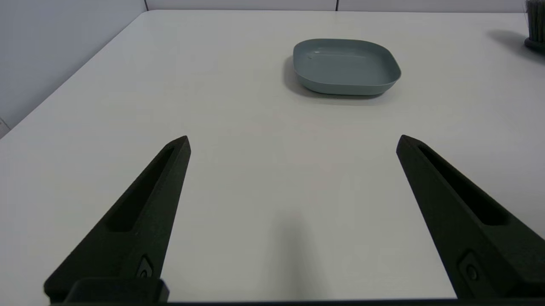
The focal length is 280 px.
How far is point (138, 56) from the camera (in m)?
0.43
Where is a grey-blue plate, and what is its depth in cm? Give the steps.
Location: (346, 65)
Edge pixels: (293, 64), (400, 70)
Size in the image = sqrt((400 - 293)^2 + (70 - 64)^2) = 107 px
Actual size: about 14.0 cm
Depth = focal length * actual size / size in the image = 280 * 14.0 / 107 = 36.6 cm
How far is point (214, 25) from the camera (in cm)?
52.8
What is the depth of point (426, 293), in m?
0.17
